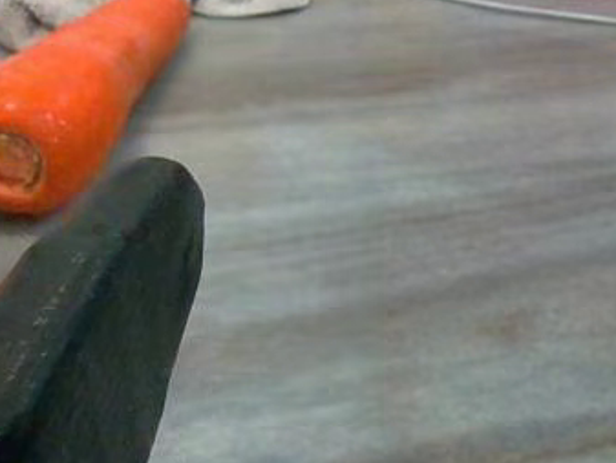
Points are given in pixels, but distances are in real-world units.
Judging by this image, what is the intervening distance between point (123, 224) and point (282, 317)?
0.398 ft

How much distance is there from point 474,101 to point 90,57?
152mm

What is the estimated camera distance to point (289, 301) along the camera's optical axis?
204 millimetres

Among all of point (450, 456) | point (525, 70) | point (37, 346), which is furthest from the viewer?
point (525, 70)

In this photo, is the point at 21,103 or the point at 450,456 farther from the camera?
the point at 21,103

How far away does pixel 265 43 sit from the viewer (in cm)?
35.7

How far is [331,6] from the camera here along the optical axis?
40.4 cm

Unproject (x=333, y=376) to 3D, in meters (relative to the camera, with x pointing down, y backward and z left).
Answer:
(0.034, -0.182, -0.007)

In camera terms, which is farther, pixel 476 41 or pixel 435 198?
pixel 476 41

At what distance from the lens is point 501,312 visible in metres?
0.198

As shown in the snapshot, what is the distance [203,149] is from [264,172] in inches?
1.11

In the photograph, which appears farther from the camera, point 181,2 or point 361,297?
point 181,2

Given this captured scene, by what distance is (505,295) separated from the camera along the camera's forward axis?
203 mm

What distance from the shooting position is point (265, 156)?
0.266 metres

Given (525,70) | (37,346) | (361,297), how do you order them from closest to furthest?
(37,346), (361,297), (525,70)

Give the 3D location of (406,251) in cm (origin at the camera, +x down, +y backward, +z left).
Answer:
(0.6, -22.0, -3.0)

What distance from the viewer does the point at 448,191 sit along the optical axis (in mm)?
247

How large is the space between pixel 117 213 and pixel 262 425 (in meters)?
0.100

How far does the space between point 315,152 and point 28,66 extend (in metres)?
0.098

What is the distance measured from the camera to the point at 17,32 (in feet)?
1.076

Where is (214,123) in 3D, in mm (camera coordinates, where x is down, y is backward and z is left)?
(-42, -287, 35)

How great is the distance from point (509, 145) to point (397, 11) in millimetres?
155

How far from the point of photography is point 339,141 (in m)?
0.275
